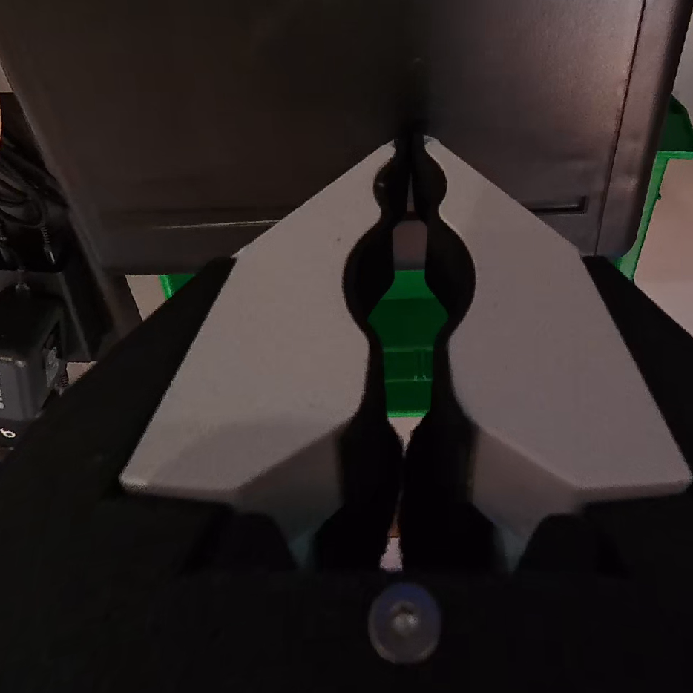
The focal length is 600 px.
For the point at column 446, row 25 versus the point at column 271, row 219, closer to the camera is the point at column 446, row 25.
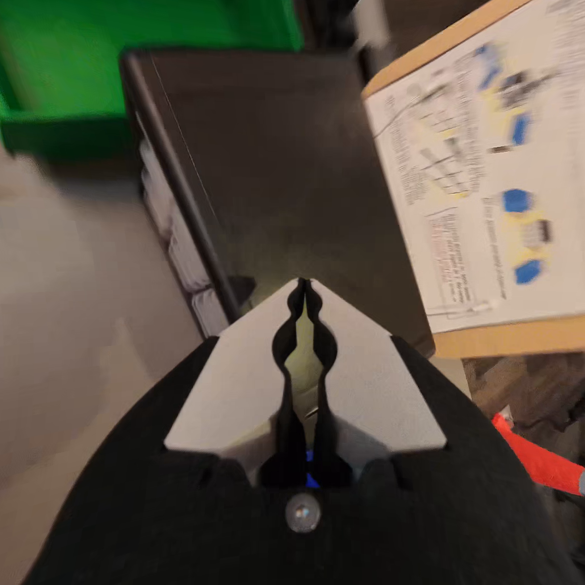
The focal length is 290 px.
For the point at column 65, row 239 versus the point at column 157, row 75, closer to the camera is the point at column 157, row 75.
